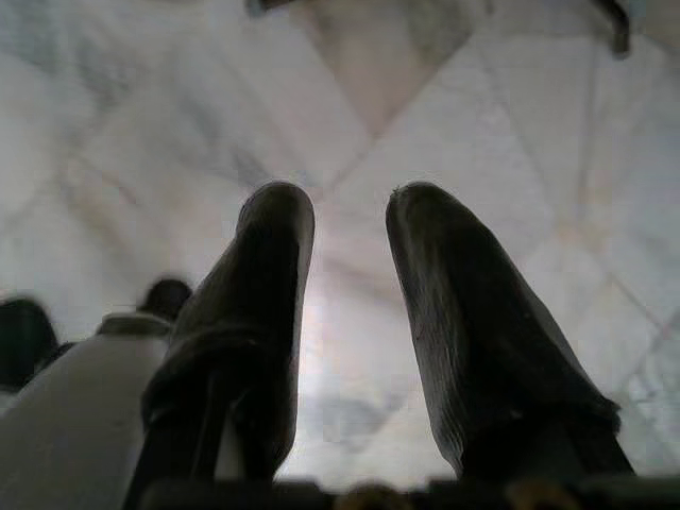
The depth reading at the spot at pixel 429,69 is 0.694m.
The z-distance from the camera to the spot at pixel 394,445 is 0.696m.
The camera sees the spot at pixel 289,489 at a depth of 0.056m.
